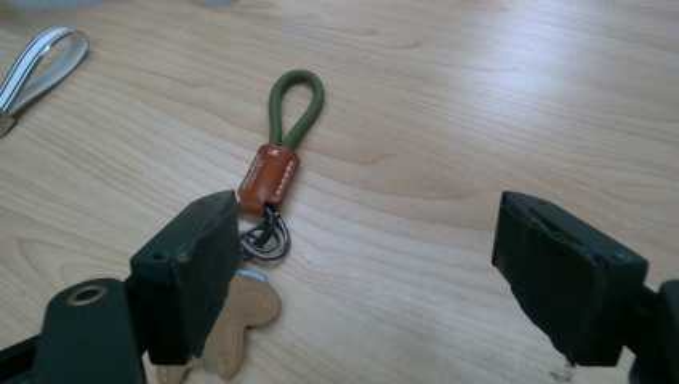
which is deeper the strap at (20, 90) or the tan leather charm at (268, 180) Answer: The strap
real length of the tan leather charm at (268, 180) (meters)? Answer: 0.039m
